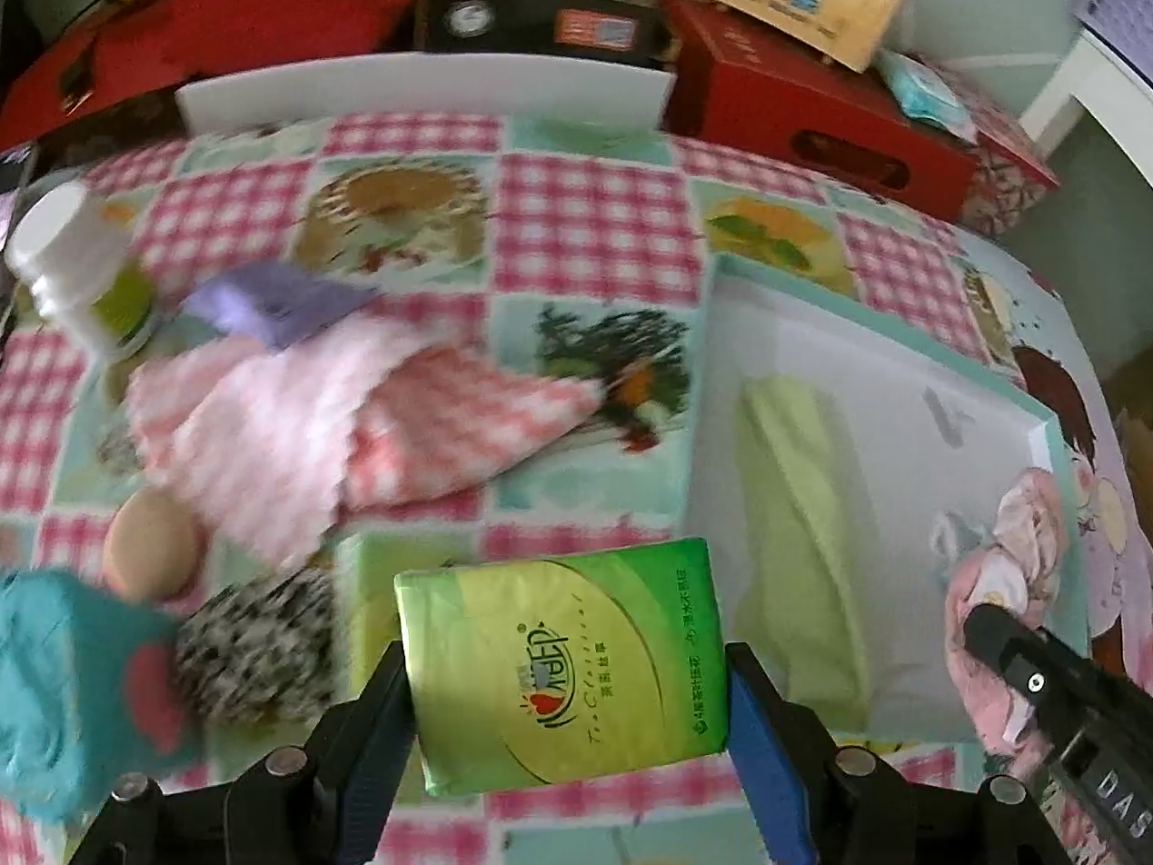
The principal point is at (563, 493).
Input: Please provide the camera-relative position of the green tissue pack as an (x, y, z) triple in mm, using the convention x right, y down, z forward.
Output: (3, 29, 101)
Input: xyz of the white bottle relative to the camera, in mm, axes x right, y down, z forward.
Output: (-224, -110, 194)
